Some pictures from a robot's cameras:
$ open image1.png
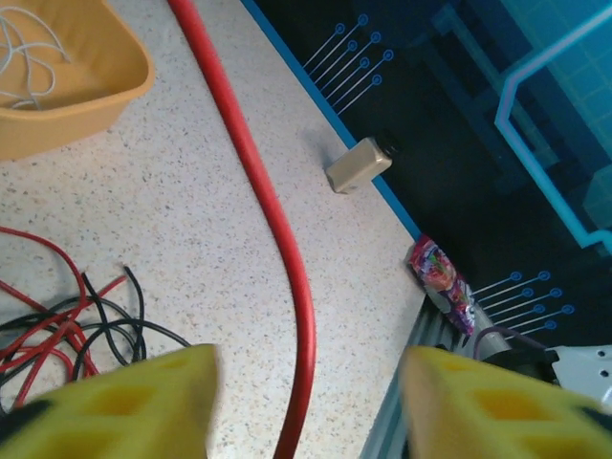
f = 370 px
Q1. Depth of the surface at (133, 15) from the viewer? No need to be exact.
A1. 17 inches.

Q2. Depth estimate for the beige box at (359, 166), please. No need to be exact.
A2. 20 inches.

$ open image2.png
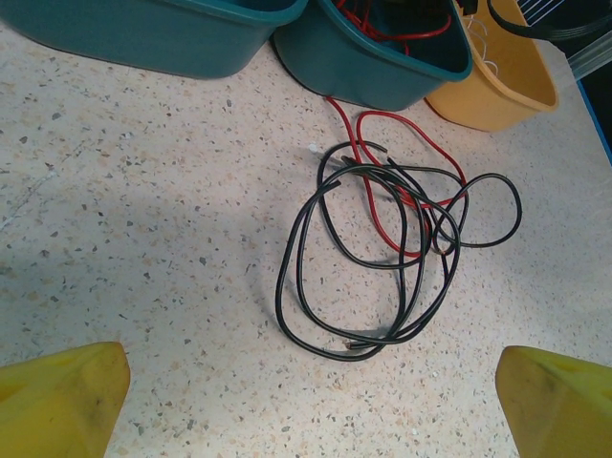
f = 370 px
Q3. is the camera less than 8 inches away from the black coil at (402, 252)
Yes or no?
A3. No.

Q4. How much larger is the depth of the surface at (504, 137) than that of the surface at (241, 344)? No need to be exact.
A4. 10 inches.

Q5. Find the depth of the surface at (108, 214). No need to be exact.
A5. 7 inches.

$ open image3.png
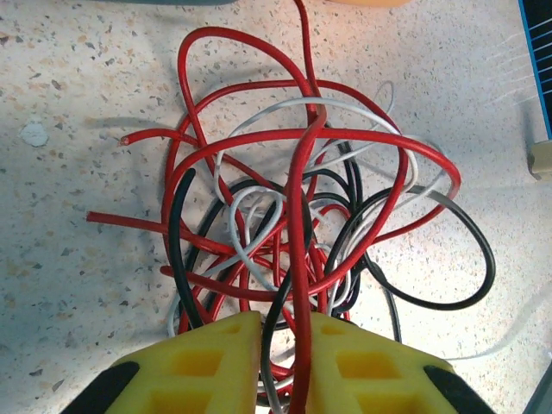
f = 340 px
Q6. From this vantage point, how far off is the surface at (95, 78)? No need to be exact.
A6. 5 inches.

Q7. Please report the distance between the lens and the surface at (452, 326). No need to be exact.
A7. 10 inches.

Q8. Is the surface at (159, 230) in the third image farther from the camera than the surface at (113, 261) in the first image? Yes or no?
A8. No.

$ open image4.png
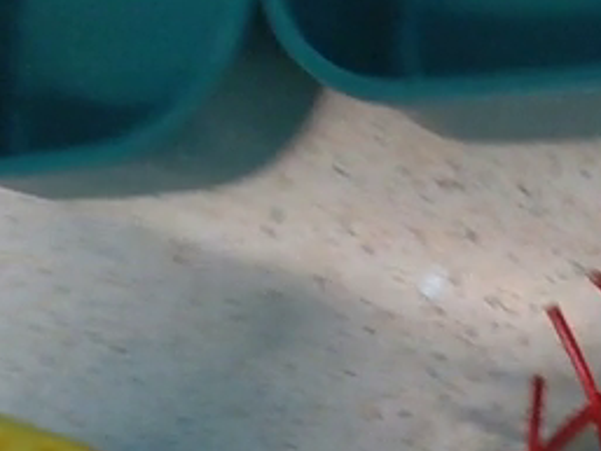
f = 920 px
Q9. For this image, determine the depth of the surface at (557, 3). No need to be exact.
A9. 11 inches.

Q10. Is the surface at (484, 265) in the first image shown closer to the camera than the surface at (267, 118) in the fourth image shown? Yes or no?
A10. No.

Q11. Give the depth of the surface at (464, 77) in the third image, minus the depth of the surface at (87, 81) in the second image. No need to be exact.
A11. 6 inches.

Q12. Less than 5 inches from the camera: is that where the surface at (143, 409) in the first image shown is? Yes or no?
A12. Yes.

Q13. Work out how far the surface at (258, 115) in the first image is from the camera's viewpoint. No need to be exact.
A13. 20 inches.

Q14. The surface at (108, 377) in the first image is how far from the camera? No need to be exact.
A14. 3 inches.

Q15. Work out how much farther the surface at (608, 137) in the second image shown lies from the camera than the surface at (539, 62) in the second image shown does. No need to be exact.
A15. 12 inches.

